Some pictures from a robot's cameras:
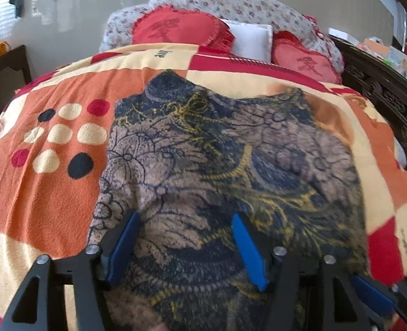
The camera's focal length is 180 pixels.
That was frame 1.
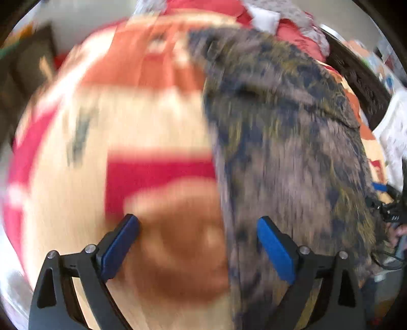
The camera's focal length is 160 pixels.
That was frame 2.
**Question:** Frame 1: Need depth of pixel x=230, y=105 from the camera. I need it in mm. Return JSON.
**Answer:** {"estimate_mm": 176}

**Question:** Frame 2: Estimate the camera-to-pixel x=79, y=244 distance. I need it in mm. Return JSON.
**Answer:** {"estimate_mm": 84}

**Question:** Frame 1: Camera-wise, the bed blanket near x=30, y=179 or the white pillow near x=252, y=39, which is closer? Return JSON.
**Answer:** {"estimate": "bed blanket"}

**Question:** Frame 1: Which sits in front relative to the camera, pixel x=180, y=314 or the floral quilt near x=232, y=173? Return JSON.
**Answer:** {"estimate": "pixel x=180, y=314"}

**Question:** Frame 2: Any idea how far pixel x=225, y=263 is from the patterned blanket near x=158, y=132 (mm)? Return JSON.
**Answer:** {"estimate_mm": 130}

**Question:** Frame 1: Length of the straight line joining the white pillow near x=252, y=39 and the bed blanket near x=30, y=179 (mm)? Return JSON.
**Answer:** {"estimate_mm": 815}

